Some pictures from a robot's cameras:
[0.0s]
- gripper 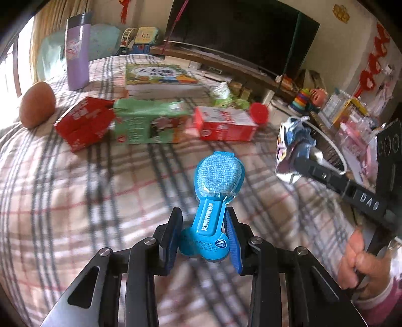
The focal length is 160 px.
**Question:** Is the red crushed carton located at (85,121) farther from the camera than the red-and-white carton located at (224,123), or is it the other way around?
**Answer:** The red-and-white carton lies farther out.

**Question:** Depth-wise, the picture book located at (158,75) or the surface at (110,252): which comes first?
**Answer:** Going with the surface at (110,252).

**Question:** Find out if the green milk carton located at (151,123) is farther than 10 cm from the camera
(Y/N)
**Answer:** Y.

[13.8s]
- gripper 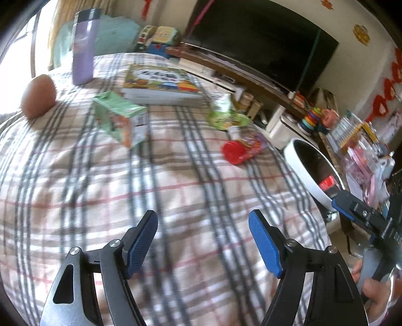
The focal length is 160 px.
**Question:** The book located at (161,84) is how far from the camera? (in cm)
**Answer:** The camera is 27 cm from the book located at (161,84).

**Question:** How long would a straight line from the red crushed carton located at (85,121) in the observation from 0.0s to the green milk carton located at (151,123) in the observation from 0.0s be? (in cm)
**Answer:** Looks like 8 cm.

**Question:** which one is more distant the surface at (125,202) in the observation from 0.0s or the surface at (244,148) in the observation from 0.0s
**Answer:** That's the surface at (244,148) in the observation from 0.0s.

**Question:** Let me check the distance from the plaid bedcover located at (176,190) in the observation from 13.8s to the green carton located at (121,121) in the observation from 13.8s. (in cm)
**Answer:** Around 10 cm, point to point.

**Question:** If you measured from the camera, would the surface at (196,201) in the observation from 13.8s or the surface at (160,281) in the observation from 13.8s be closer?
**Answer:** The surface at (160,281) in the observation from 13.8s, it seems.

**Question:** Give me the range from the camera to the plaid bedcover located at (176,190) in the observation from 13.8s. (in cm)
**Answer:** Roughly 16 cm from the viewpoint.

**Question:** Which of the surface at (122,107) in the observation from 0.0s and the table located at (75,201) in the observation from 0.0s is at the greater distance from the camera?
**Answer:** I'd go with the surface at (122,107) in the observation from 0.0s.

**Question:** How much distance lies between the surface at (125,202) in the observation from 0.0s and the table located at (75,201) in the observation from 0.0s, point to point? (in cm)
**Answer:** ~6 cm

